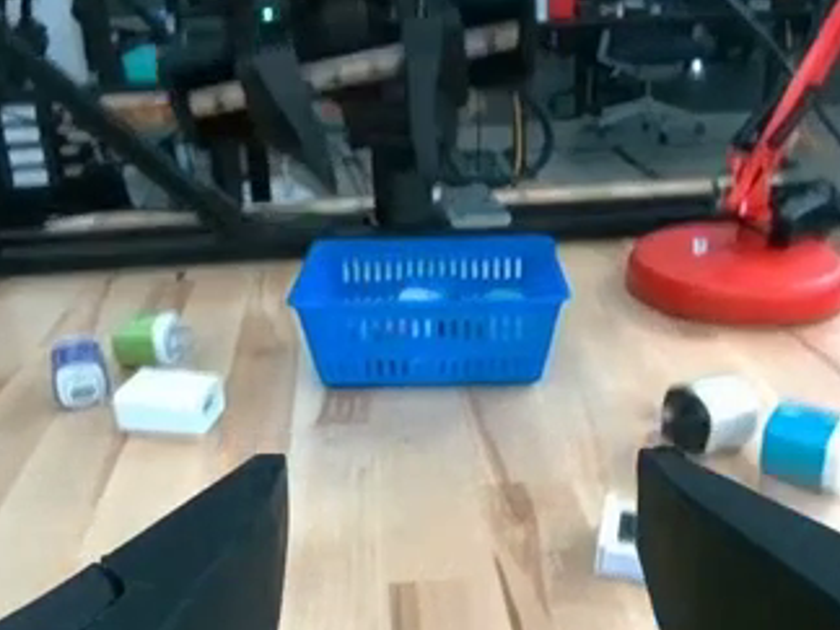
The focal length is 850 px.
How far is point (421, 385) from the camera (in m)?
0.487
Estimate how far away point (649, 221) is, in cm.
71.9
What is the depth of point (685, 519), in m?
0.091
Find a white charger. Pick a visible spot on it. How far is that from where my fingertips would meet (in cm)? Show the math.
Where the fingertips would meet: at (481, 497), depth ≈ 10.9 cm
White charger: at (172, 400), depth ≈ 44.0 cm
Ahead = object depth − fingertip depth = 44.0 − 10.9 = 33.1 cm
Right of the fingertips ≈ -12.9 cm
Down from the fingertips ≈ 0.6 cm
Total distance = √(ahead² + right² + down²) = √(33.1² + (-12.9)² + 0.6²) = 35.5 cm
